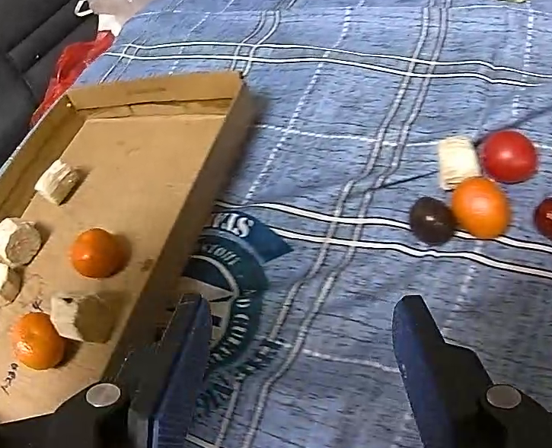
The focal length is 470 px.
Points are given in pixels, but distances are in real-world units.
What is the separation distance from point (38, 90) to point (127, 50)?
28.74 inches

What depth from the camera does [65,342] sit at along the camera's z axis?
27.3cm

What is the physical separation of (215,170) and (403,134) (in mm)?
122

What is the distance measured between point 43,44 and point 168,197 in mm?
968

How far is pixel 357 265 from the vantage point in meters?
0.251

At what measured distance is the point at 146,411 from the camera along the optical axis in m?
0.075

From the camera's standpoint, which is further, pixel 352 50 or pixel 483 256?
pixel 352 50

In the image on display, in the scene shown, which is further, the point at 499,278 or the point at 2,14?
the point at 2,14

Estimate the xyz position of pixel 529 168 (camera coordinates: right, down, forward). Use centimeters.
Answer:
(14.0, -2.9, 23.0)

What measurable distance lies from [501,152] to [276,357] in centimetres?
16.3

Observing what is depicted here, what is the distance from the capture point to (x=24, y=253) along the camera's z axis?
0.322 metres

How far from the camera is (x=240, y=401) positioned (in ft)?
0.748

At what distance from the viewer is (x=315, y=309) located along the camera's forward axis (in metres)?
0.245

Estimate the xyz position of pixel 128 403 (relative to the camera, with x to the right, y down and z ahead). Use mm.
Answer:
(-27, 33, 78)

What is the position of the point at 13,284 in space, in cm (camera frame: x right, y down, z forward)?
(-19.7, 4.9, 31.1)

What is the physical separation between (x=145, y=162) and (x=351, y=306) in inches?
8.01

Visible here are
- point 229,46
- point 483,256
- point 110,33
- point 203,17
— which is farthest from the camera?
point 110,33

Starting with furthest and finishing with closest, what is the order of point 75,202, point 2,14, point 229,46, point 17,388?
point 2,14, point 229,46, point 75,202, point 17,388

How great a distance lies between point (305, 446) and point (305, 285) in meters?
0.088

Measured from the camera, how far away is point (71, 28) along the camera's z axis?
3.428 ft

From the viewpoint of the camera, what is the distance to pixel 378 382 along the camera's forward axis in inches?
8.35

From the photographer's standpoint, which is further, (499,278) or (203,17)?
(203,17)

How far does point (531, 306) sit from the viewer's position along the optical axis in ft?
0.670
